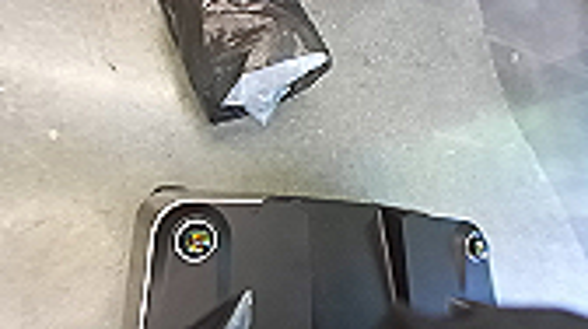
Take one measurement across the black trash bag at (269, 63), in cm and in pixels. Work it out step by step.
Actual span ~ 28.8 cm
Edge pixels: (187, 63), (330, 63)
Span in pixels = 330 - 187 = 143 px
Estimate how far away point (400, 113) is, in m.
1.016
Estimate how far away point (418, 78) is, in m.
1.064
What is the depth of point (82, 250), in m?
0.622
